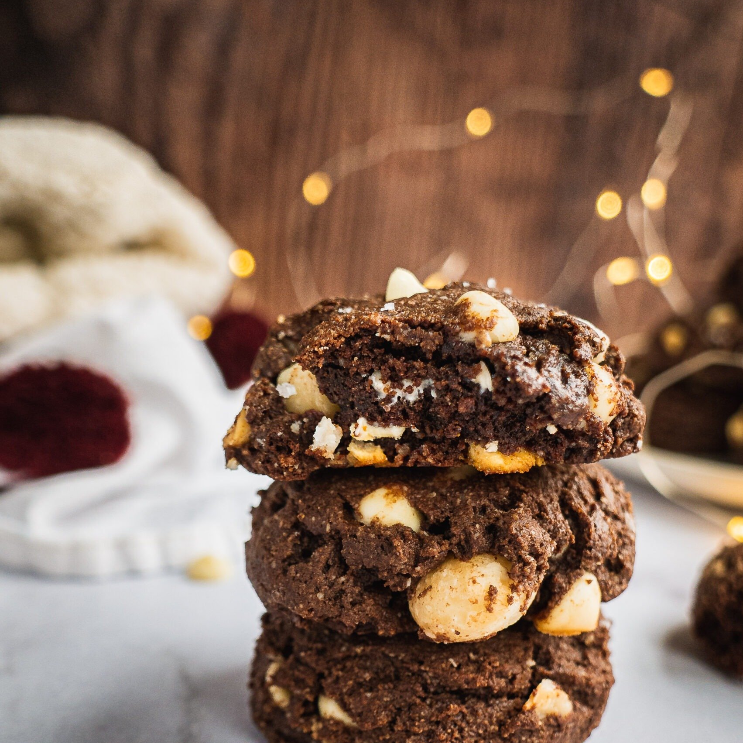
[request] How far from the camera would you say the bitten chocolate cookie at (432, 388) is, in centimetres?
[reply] ~19.9 cm
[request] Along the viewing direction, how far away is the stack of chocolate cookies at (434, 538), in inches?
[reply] ~8.1 in
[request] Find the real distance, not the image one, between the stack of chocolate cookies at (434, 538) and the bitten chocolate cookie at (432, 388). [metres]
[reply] ~0.026 m
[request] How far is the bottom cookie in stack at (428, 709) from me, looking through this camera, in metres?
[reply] ~0.216 m
